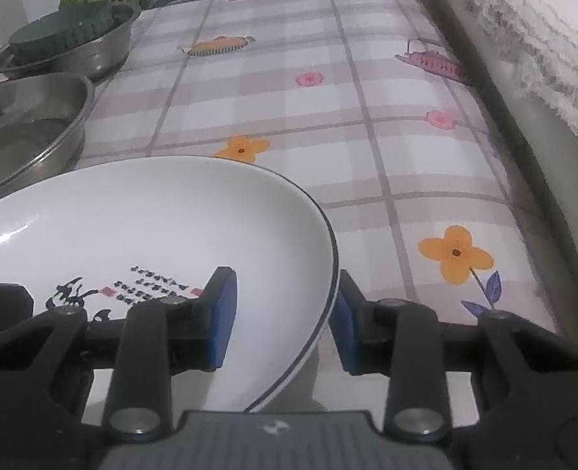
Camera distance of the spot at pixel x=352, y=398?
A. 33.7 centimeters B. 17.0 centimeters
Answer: B. 17.0 centimeters
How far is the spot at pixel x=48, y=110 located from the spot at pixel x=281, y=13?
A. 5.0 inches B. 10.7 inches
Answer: B. 10.7 inches
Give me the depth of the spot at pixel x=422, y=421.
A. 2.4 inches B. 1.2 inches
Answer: A. 2.4 inches
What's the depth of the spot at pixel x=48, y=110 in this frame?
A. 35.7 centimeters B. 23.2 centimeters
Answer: A. 35.7 centimeters
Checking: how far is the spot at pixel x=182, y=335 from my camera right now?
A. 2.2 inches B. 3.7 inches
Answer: B. 3.7 inches
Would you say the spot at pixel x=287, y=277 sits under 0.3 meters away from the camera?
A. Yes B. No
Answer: A. Yes
